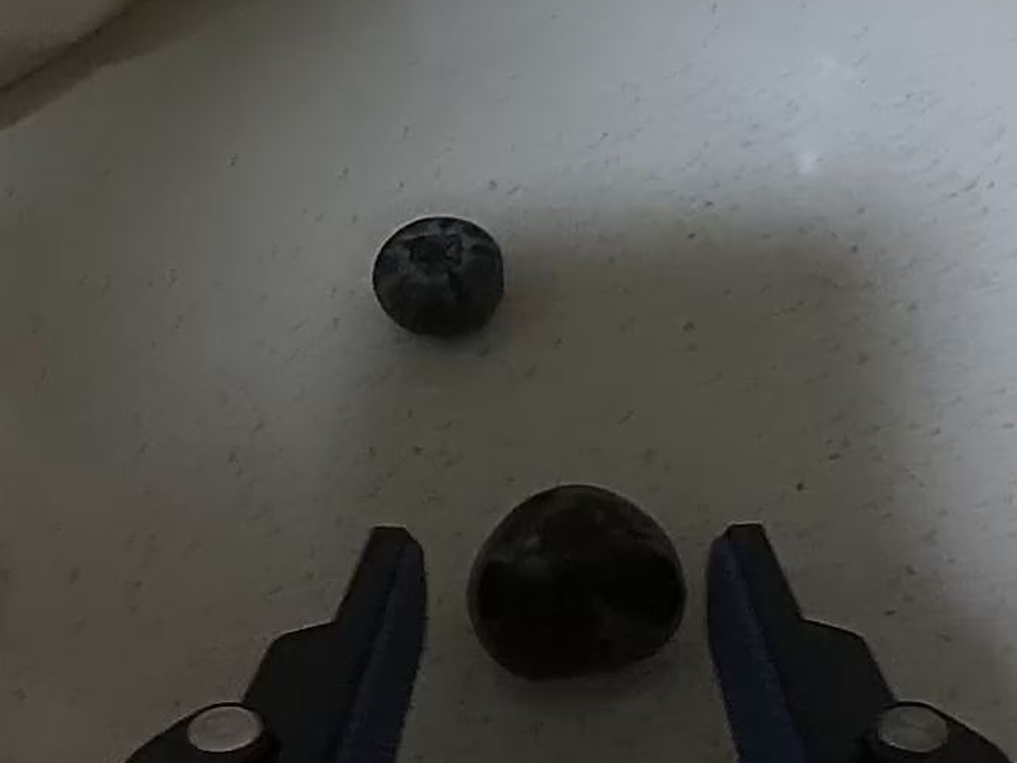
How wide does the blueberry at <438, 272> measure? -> Around 0.9 inches across.
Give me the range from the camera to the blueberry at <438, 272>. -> Roughly 6.2 inches from the viewpoint.
